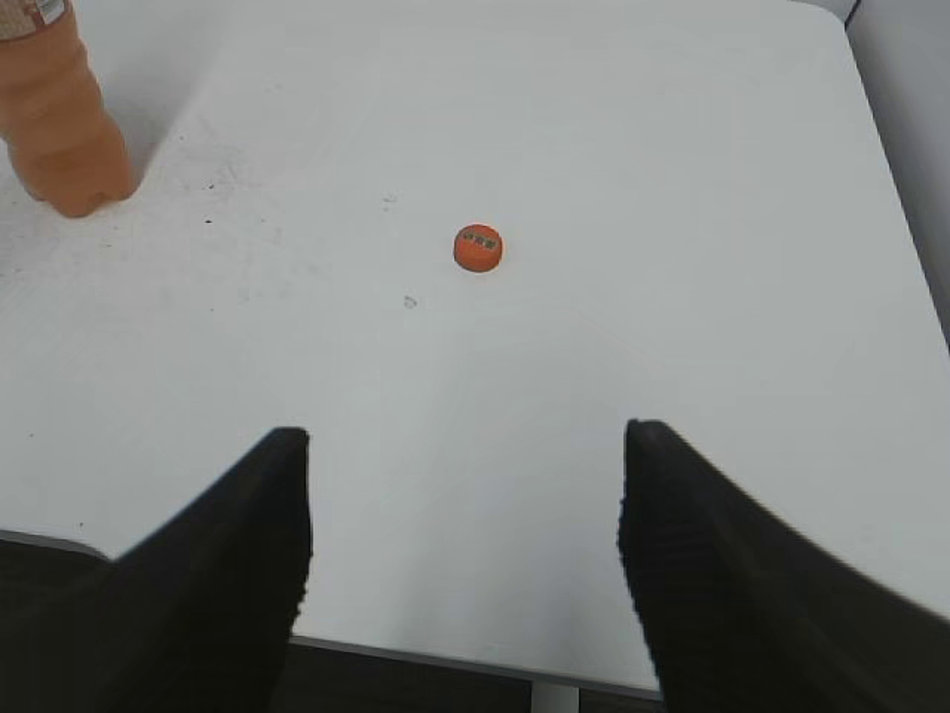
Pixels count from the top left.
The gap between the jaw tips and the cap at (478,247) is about 311 mm.
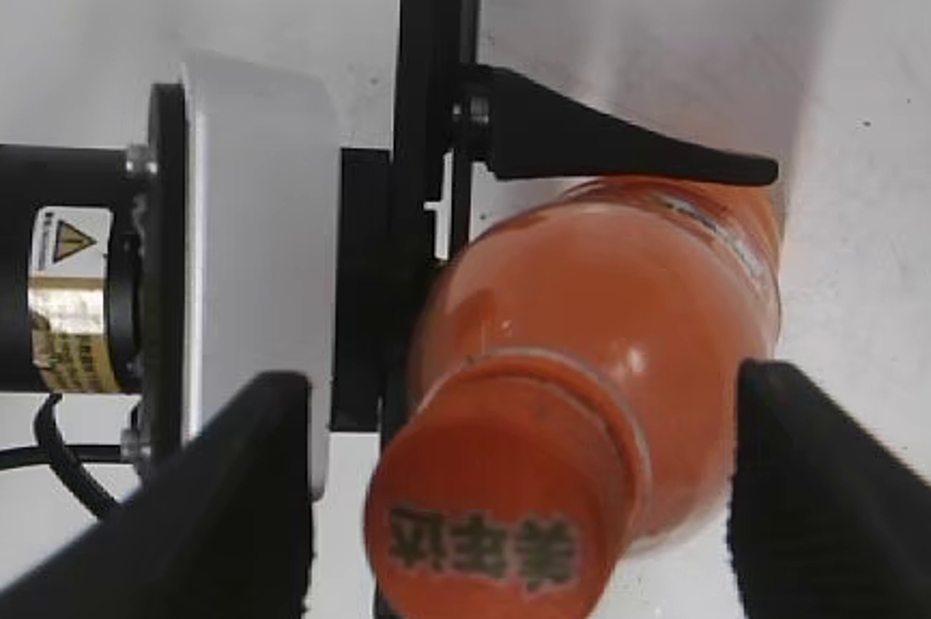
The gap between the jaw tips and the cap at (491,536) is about 12 mm.
